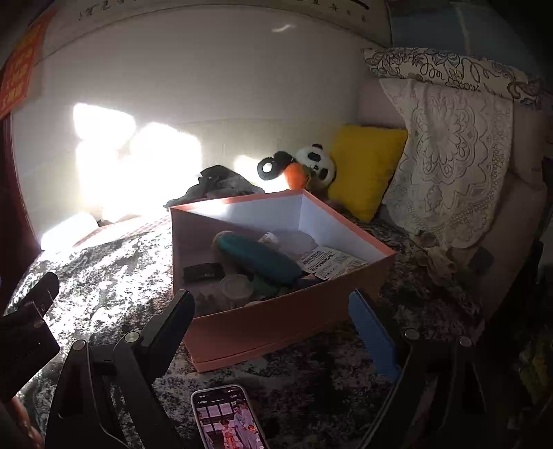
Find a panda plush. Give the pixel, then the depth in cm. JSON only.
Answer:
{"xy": [308, 166], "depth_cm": 72.0}

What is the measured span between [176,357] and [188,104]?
75.9 cm

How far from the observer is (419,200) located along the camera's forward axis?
0.566 m

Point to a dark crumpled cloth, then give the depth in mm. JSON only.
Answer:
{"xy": [218, 188], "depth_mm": 720}

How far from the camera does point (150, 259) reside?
440 millimetres

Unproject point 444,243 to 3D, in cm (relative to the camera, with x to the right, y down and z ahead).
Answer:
(52.8, 2.8, 49.0)

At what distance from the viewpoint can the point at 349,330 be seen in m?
0.306

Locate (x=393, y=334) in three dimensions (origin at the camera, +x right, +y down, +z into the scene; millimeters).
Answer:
(48, 39, 66)

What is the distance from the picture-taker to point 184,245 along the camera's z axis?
47.0 cm

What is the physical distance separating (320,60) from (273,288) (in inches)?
36.11

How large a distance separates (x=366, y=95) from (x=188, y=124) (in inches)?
29.22

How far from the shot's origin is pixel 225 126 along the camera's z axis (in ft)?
2.322

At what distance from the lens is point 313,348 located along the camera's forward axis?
27.8cm

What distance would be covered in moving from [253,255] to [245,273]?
0.039 meters

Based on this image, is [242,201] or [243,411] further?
[242,201]

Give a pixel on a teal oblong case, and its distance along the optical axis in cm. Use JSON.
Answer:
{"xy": [259, 257], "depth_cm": 37.4}

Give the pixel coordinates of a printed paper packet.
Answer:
(328, 263)

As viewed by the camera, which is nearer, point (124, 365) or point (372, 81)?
point (124, 365)

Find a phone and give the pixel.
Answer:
(228, 418)

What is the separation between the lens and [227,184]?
0.732 metres

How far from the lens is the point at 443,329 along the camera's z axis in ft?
0.928

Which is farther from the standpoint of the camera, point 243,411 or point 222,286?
point 222,286

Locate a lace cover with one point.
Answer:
(449, 159)
